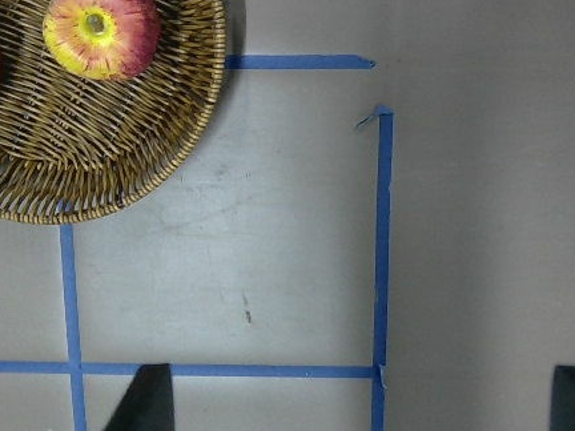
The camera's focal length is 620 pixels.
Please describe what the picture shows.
The picture shows a woven basket holding a red and yellow apple on a grey surface marked with lines of blue tape, with dark gripper fingers partly visible near the lower edge and right side.
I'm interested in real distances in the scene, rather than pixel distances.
Determine the distance from the spot at pixel [81, 48] to the spot at pixel [357, 68]. No need to be exact.
18 cm.
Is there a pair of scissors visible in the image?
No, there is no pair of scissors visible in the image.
how far is it the spot at pixel [438, 123] to the spot at pixel [401, 172]
No need to be exact.
4 cm.
what is distance of the apple at [101, 24] to the camera
No need to be exact.
36 cm.
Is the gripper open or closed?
The gripper is open.
How far is it from the apple at [101, 24] over to the basket at [67, 152]? No need to be exact.
12 cm.
